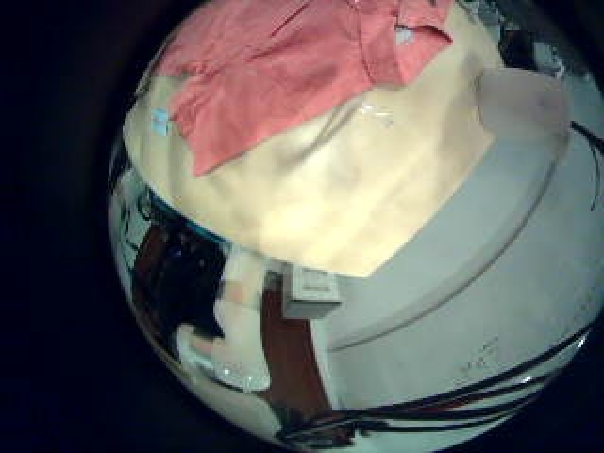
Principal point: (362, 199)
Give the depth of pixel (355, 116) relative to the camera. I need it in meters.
Around 0.181 meters.

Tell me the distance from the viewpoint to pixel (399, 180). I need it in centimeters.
Around 26.1 centimeters.

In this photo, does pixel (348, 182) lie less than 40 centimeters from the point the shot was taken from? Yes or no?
Yes.

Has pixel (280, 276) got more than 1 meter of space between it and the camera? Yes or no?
Yes.

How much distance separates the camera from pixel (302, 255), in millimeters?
Around 294 millimeters.

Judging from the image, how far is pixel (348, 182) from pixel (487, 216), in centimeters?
Around 72.8 centimeters.

